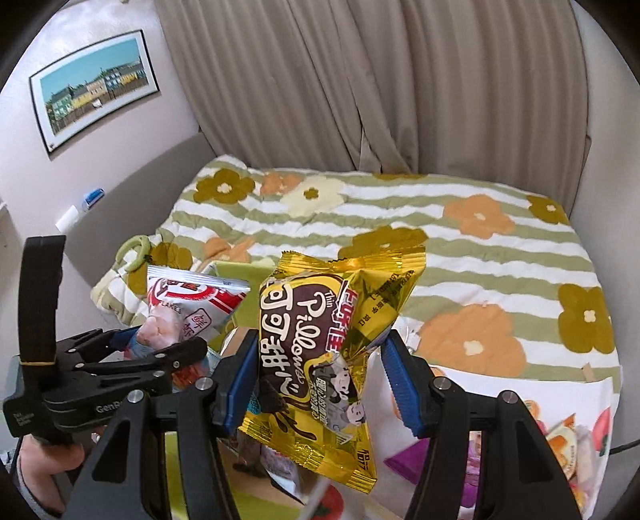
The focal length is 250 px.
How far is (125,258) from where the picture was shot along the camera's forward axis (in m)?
0.772

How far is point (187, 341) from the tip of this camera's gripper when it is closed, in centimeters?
9.9

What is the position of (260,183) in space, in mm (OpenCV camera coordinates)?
(-307, -455, 1166)

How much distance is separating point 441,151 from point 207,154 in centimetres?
133.2

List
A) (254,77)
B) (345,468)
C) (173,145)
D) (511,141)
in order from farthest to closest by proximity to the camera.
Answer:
(173,145) > (254,77) > (511,141) > (345,468)

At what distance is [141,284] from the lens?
73.2 centimetres

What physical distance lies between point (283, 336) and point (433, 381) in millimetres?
59

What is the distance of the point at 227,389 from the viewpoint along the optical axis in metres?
0.070

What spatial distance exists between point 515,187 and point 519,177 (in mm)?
60

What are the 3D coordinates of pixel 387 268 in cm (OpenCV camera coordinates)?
(2.8, -0.2, 9.9)

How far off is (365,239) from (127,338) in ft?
2.424

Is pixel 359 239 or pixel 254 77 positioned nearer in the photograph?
pixel 359 239

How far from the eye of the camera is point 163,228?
0.945m

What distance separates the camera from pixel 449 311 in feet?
1.787

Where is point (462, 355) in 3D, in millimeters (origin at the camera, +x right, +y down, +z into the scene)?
(322, 186, 468)

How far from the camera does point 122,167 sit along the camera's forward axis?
2.802ft

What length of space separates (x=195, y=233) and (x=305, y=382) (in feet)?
3.240

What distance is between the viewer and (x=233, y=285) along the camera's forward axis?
20.0cm

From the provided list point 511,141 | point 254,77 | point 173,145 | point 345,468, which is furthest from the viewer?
point 173,145

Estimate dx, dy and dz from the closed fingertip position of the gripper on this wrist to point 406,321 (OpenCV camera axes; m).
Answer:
(0.200, 0.078, 0.416)

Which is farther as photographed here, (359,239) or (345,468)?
(359,239)

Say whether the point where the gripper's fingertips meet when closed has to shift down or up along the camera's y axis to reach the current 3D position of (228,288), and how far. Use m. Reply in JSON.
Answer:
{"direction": "up", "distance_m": 0.023}

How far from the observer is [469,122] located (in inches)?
31.80

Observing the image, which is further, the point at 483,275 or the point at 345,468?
the point at 483,275

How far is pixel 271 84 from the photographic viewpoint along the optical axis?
3.298 feet

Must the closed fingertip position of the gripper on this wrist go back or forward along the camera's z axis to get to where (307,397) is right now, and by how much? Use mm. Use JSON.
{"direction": "back", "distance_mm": 37}

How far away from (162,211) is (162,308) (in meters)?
1.169
